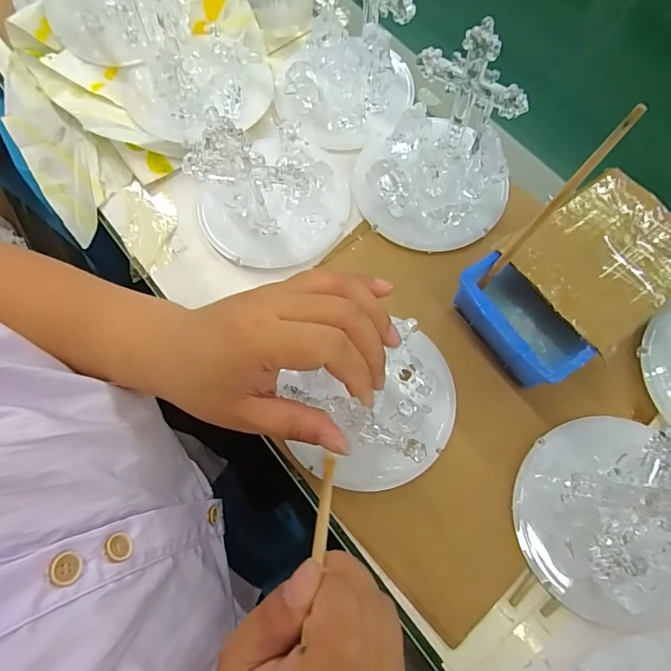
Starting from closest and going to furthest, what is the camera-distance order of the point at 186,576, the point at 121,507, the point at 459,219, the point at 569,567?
1. the point at 121,507
2. the point at 186,576
3. the point at 569,567
4. the point at 459,219

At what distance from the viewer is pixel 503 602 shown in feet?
0.98

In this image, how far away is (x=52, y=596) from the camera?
0.596 ft

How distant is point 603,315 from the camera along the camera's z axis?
0.977 ft

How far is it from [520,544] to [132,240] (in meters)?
0.39

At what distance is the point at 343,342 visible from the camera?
8.00 inches

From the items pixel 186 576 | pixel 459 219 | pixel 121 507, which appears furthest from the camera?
pixel 459 219

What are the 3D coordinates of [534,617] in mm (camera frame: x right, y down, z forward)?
(131, 186, 295)

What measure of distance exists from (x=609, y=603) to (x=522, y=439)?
0.362ft

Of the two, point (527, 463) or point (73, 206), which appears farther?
point (73, 206)

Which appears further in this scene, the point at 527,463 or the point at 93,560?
the point at 527,463

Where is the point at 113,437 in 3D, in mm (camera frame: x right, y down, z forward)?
(-116, 53, 235)

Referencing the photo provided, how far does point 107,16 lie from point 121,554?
446mm

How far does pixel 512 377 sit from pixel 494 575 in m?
0.14

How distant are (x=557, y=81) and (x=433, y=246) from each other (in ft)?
0.78

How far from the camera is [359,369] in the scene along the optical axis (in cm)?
20.9

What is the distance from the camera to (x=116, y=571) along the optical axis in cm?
20.6

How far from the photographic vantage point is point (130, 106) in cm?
39.9

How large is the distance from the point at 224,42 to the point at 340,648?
1.540 feet

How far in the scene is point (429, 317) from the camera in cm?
36.3

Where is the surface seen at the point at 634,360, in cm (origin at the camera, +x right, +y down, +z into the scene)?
(22.8, 1.9, 34.1)

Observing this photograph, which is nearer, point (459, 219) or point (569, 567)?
point (569, 567)

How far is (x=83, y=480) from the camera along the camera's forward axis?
0.688 feet
